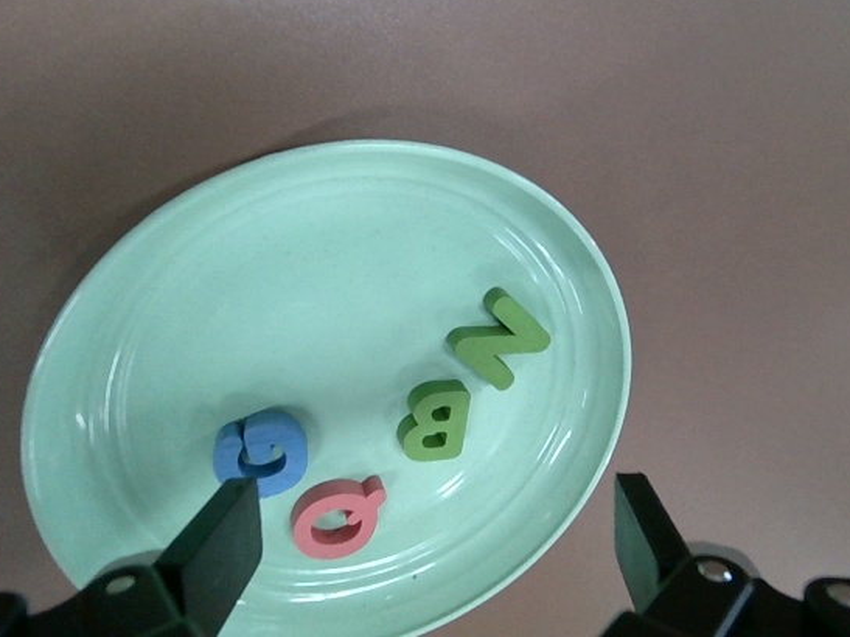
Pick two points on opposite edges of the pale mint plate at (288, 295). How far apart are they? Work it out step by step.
True span ≈ 19.4 cm
Edge pixels: (28, 389), (630, 389)
Span in pixels = 630 - 28 = 602 px
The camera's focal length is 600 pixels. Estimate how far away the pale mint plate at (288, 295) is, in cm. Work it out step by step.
Distance from the camera = focal length * true span / span in pixels = 600 * 19.4 / 602 = 19.3 cm
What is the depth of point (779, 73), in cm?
23.9
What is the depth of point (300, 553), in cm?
23.3
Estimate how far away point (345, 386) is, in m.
0.218
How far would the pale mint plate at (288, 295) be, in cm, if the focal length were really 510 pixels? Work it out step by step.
Distance from the camera = focal length * true span / span in pixels = 510 * 19.4 / 602 = 16.4 cm
